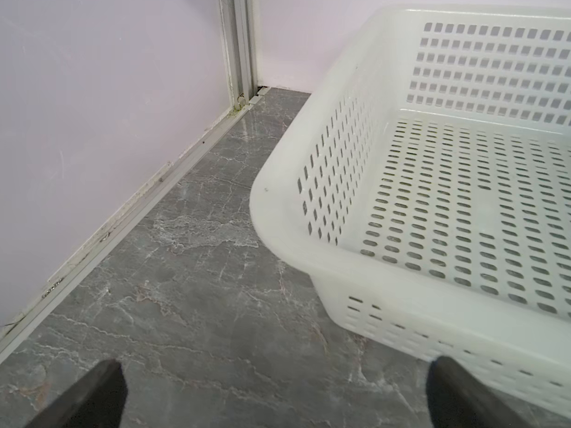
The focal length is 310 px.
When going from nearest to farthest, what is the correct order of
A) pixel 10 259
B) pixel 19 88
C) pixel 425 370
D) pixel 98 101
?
pixel 425 370, pixel 19 88, pixel 10 259, pixel 98 101

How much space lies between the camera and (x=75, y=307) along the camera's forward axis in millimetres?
217

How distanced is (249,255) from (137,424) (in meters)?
0.119

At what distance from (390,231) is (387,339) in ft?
0.298

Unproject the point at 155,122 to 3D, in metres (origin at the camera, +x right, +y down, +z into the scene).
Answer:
(-0.145, -0.096, 0.339)

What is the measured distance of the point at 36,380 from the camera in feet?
0.607

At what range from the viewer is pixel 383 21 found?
1.021ft

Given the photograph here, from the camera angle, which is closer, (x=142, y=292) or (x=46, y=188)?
(x=142, y=292)

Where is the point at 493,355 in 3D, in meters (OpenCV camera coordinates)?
(0.062, 0.040, 0.100)

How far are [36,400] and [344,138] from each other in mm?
248

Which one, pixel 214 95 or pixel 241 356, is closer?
pixel 241 356

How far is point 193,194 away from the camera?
298mm

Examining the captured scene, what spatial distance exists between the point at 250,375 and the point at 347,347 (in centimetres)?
6.1

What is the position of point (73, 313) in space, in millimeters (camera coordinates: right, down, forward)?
(-149, 65, 214)

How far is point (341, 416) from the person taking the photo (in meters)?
0.173

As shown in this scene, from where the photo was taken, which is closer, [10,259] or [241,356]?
[241,356]

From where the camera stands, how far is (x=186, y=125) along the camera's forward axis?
1.275 ft

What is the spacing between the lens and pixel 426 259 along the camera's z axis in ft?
0.760

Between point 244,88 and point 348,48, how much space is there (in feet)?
0.838

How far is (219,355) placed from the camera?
0.639 feet

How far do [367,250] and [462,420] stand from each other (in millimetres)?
158

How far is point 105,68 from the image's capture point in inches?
10.59

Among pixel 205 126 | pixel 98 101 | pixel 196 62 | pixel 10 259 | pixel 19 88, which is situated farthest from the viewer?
pixel 205 126
